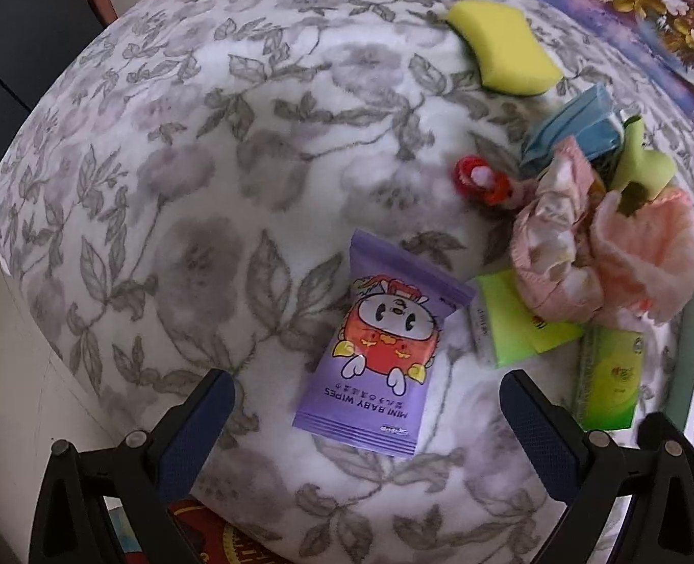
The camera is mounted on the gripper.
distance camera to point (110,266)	18 centimetres
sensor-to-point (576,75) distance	21 centimetres
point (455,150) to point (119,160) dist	26 centimetres
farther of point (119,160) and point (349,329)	Point (119,160)
